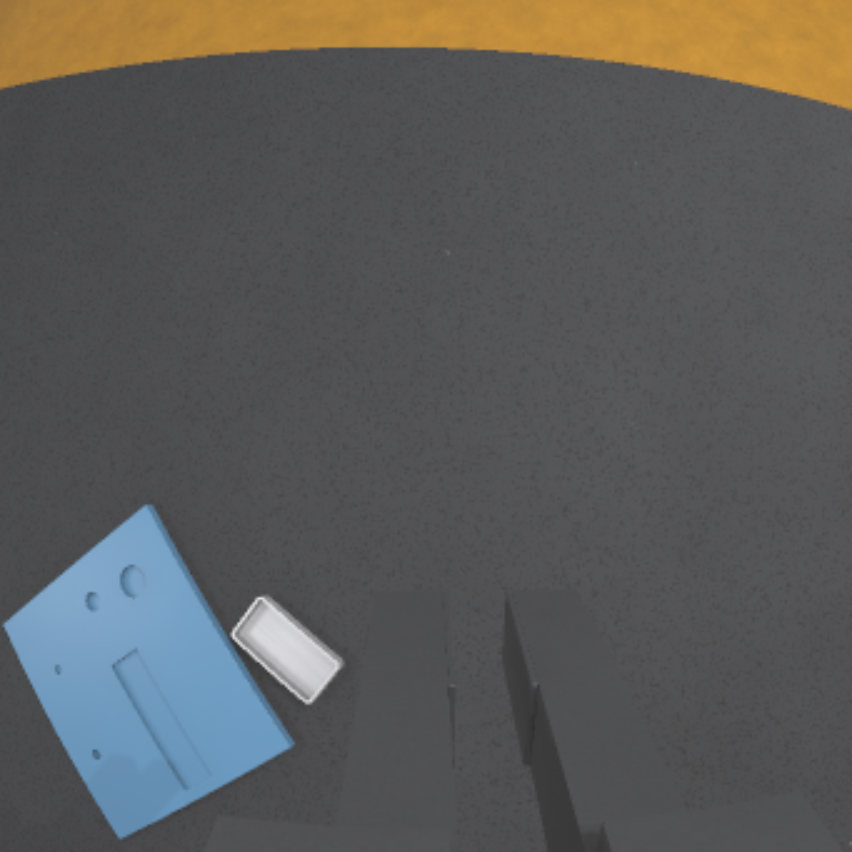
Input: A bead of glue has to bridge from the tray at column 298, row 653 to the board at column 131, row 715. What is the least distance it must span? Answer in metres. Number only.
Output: 0.008
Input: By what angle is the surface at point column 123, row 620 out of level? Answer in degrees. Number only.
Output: 0
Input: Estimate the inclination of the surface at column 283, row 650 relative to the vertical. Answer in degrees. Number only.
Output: 89
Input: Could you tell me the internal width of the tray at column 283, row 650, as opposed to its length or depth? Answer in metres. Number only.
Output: 0.030
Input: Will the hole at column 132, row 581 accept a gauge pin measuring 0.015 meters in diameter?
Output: yes
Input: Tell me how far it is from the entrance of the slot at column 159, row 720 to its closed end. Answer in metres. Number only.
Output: 0.004
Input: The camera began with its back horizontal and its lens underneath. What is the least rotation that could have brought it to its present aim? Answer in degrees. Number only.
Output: 14
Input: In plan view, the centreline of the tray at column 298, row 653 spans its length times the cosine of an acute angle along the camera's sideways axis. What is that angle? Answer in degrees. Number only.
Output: 38
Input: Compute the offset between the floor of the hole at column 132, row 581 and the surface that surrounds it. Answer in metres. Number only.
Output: 0.005
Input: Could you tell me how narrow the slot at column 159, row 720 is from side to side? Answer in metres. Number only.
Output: 0.027
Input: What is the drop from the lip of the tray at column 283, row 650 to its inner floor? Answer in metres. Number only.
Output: 0.008
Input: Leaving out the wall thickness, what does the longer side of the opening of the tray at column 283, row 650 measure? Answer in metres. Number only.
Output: 0.062
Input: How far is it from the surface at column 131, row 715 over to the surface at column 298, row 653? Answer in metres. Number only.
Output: 0.133
